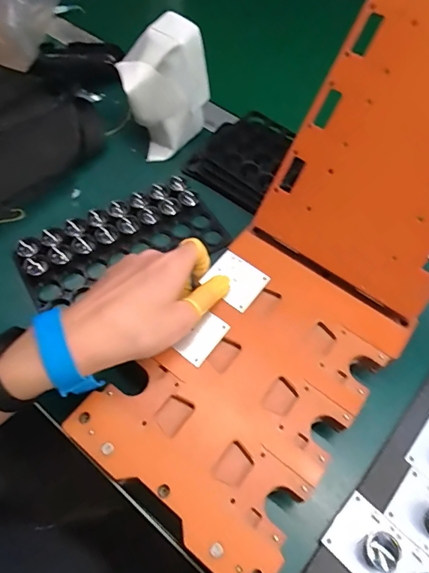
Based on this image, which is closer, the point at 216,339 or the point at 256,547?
the point at 256,547

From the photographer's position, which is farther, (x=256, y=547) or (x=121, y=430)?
(x=121, y=430)

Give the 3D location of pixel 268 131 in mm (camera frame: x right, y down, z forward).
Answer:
(63, -182, 503)

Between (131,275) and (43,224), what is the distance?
0.526 feet

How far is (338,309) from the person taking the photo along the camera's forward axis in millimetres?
379

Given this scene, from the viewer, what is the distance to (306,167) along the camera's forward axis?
37.0cm

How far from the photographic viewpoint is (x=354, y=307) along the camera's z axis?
14.96 inches

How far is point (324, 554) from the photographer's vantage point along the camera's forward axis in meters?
0.318

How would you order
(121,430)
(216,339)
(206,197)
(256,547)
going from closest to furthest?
1. (256,547)
2. (121,430)
3. (216,339)
4. (206,197)

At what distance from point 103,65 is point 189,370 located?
0.445 m

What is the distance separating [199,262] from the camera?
38.4 cm

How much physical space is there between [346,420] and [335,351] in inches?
2.13

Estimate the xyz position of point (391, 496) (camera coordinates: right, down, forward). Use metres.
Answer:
(0.131, 0.155, 0.336)

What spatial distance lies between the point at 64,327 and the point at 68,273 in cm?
12.8

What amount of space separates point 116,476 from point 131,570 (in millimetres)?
239

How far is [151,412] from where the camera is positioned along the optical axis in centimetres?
32.8

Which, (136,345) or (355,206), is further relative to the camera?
(355,206)

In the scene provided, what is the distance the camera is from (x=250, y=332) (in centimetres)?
36.4

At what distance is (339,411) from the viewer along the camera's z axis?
33.7cm

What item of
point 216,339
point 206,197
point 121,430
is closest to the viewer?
point 121,430

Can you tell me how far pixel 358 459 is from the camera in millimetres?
351

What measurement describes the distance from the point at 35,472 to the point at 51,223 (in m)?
0.634

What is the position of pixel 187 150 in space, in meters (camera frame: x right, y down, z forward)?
(-0.033, -0.162, 0.509)
